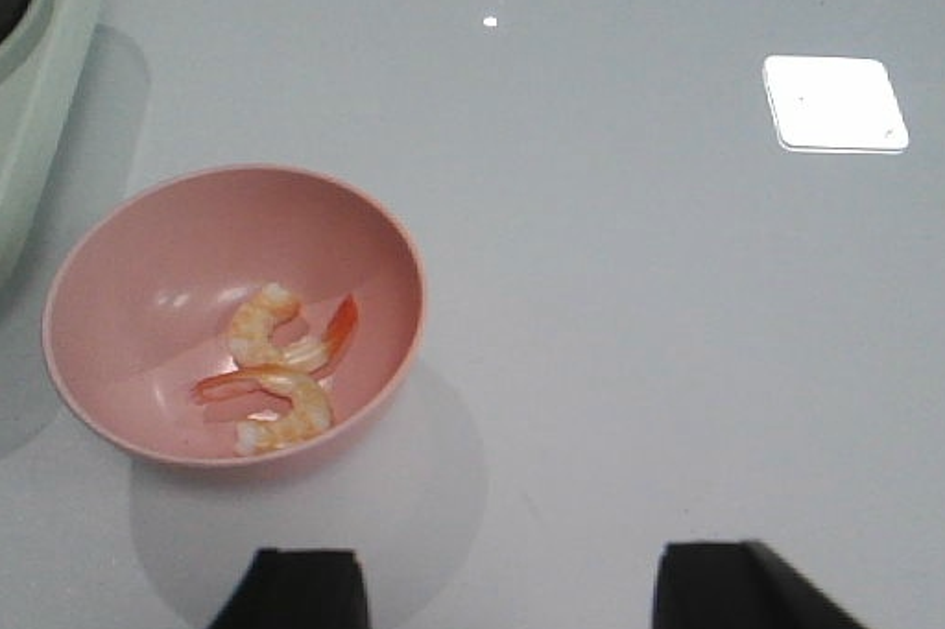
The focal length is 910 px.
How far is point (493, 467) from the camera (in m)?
0.362
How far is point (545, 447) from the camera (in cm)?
36.8
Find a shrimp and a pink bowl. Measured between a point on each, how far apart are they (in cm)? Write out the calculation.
Shrimp: at (259, 436), depth ≈ 34.6 cm
Pink bowl: at (148, 290), depth ≈ 35.9 cm
Offset in the image plane ≈ 7.3 cm
Depth offset = 35.9 - 34.6 = 1.3 cm
Total distance = √(offset in the image plane² + depth offset²) = √(7.3² + 1.3²) = 7.4 cm
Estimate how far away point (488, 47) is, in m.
0.498
